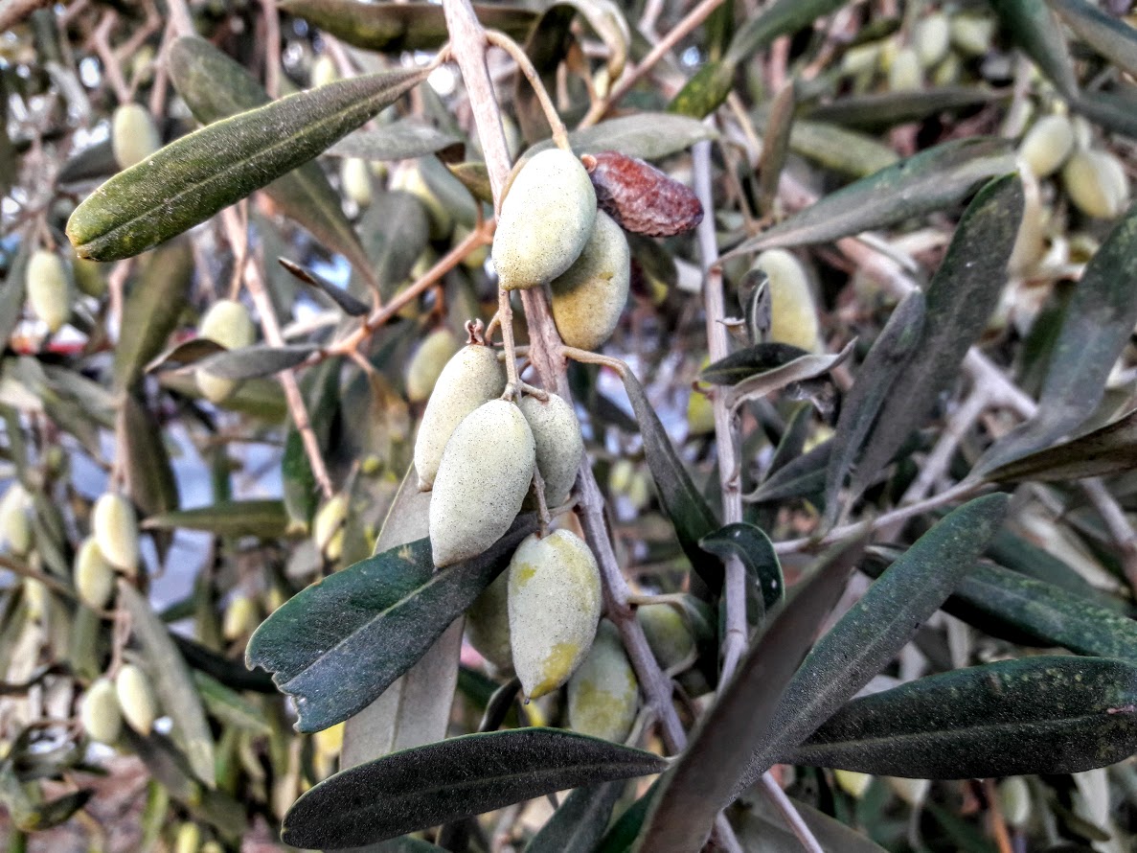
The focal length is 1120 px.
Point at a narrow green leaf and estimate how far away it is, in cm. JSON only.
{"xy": [224, 163], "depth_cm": 15.9}
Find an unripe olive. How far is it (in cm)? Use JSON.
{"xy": [552, 609], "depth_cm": 14.7}
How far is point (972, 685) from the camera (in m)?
0.16
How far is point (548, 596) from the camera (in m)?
0.15
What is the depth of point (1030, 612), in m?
0.19
